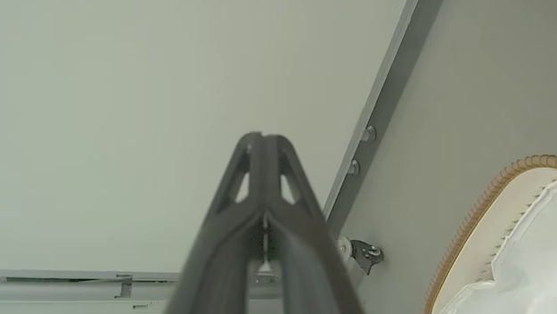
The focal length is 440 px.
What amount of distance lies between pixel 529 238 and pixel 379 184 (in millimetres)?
439

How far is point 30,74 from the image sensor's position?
0.663 m

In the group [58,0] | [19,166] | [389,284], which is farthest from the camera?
[389,284]

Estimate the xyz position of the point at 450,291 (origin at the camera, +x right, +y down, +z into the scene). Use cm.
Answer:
(19.1, 14.8, 52.0)

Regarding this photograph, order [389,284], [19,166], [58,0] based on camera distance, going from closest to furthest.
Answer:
[58,0]
[19,166]
[389,284]

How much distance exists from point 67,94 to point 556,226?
69.0 centimetres

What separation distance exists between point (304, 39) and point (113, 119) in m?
0.356

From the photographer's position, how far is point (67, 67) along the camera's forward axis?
0.669m

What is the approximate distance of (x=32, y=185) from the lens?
786mm

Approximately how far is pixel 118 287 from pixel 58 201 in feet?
0.747

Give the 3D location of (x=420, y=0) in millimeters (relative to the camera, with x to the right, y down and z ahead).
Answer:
(242, -267, 738)

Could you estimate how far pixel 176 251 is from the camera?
963mm

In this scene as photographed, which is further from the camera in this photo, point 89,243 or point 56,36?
point 89,243

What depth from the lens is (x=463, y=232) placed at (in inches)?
18.90

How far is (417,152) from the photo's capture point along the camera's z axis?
2.623 feet

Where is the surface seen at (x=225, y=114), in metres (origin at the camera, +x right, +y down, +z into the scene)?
(-0.094, -0.076, 0.782)

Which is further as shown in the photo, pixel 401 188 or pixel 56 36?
pixel 401 188

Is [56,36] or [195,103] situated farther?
[195,103]

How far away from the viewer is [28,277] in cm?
92.0

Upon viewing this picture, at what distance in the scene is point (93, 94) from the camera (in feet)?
2.319

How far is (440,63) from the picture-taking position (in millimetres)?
748

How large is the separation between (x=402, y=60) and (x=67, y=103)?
614 millimetres

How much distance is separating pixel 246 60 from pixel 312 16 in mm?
130
